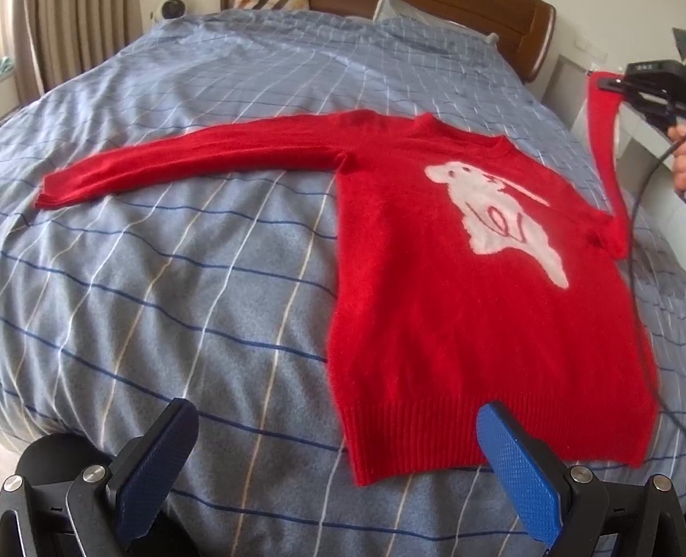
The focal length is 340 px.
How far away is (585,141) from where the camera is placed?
51.51 inches

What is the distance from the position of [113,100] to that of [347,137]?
1.330 ft

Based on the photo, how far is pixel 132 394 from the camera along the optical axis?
15.9 centimetres

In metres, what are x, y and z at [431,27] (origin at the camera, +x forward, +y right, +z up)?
(1.202, 0.414, 1.180)

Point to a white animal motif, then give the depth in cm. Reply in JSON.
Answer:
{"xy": [496, 222], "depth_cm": 31.7}

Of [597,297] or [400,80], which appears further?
[400,80]

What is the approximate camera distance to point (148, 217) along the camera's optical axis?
244 millimetres

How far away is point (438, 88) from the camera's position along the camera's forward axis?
704 millimetres

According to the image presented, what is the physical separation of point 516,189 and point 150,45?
1061 mm

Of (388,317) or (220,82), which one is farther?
(220,82)

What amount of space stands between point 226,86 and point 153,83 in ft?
0.47

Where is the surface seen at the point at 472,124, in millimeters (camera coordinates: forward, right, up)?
(527, 232, 281)

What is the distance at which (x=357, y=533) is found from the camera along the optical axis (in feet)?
0.53

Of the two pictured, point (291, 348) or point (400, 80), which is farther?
point (400, 80)

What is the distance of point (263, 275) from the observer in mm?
224

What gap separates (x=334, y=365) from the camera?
18.9 cm

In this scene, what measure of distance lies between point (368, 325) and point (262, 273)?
0.265 ft

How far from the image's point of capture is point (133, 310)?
0.18 metres
